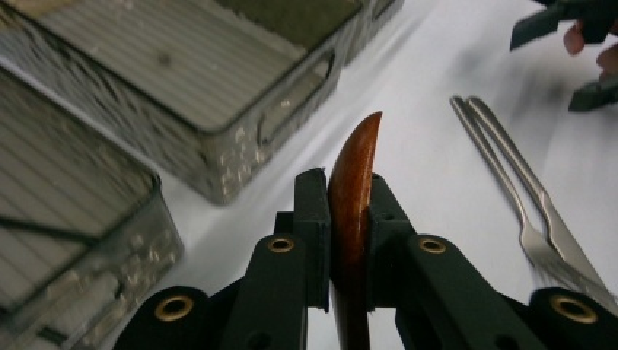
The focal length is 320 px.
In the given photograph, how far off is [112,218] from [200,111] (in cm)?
9.8

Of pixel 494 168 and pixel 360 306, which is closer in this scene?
pixel 360 306

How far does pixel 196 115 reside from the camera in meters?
0.239

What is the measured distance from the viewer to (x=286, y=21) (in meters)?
0.280

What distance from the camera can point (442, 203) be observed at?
0.236 m

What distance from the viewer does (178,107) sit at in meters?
0.241

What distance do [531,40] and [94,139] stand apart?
13.08 inches

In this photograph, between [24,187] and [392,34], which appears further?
[392,34]

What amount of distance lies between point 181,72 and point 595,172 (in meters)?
0.367

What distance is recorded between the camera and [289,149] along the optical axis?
23.8cm

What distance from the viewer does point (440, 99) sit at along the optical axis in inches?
11.52

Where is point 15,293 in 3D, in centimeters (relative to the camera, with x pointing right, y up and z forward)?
(-15.3, -6.2, 16.4)

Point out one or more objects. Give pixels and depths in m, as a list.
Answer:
- brown wooden utensil (354, 181): 0.085 m

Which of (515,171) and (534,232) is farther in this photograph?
(515,171)

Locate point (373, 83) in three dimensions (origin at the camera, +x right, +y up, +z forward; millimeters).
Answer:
(59, 84, 289)

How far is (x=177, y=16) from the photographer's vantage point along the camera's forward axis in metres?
0.293

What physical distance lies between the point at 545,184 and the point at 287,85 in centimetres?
23.2

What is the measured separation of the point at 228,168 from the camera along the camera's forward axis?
0.173 meters
